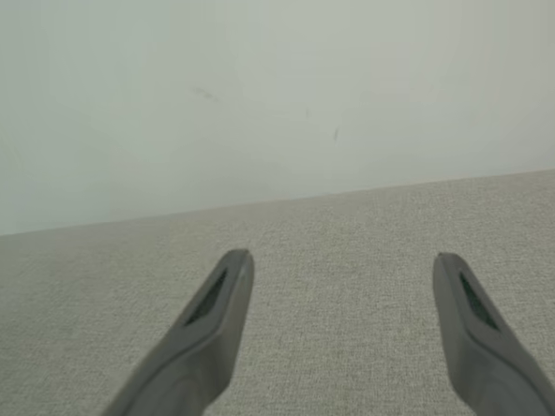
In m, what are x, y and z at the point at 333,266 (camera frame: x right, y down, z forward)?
(0.037, 0.039, 0.304)

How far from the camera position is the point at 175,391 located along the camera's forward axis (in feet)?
0.24

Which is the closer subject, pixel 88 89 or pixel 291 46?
pixel 291 46

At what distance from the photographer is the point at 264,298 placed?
11.50 inches

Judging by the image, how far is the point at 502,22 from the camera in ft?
1.61

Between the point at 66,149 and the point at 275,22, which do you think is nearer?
the point at 275,22

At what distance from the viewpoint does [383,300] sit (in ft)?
0.86

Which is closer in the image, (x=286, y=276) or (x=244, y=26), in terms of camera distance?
(x=286, y=276)

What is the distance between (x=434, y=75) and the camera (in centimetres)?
53.9

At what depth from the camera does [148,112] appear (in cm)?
64.9

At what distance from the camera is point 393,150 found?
59.9cm

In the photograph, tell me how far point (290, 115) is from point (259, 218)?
23.9 cm

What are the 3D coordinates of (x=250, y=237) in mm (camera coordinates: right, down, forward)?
(-21, 24, 377)

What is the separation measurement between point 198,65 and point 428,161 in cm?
32.2

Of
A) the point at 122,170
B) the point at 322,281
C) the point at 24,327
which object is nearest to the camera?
the point at 322,281

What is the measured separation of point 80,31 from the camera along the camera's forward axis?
610 mm

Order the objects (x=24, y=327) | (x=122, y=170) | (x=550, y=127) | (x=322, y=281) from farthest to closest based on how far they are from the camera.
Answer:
(x=122, y=170)
(x=550, y=127)
(x=24, y=327)
(x=322, y=281)

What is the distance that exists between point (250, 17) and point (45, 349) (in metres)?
0.41

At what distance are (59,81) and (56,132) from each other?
0.08 metres

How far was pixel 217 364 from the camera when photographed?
0.268 feet

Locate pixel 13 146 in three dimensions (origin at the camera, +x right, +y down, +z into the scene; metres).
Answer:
(-0.380, -0.090, 0.725)

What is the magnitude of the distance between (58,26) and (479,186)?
1.796 feet

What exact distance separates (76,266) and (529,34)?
0.52m
